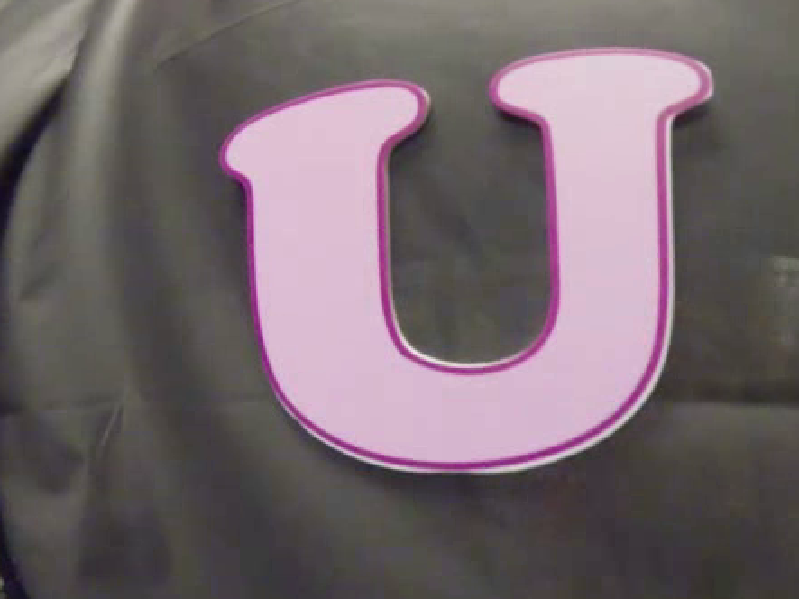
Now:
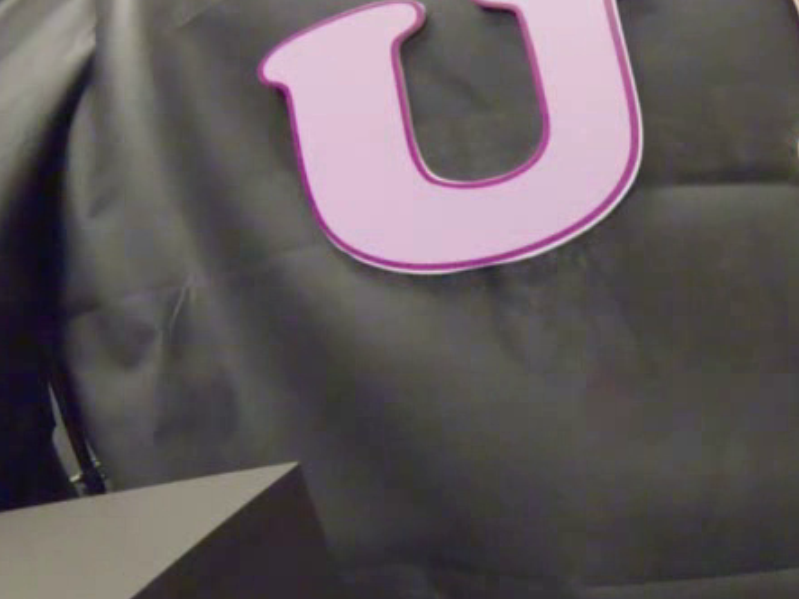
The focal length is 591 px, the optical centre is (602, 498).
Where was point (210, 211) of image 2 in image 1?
[148, 329]
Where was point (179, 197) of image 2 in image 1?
[117, 301]
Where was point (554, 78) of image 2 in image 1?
[573, 234]
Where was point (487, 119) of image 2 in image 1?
[483, 279]
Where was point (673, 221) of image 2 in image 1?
[686, 442]
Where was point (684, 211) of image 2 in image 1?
[699, 433]
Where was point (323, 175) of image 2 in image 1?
[276, 316]
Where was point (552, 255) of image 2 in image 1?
[540, 471]
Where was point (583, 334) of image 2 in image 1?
[561, 558]
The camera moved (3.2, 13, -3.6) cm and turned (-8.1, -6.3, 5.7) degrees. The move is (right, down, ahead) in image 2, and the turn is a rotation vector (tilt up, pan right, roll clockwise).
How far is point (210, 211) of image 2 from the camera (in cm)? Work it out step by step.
Same point in image 1: (148, 329)
Lens distortion: too large to triangulate
Depth ≈ 37.2 cm
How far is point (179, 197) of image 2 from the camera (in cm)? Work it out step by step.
Same point in image 1: (117, 301)
Lens distortion: too large to triangulate
Depth ≈ 35.7 cm
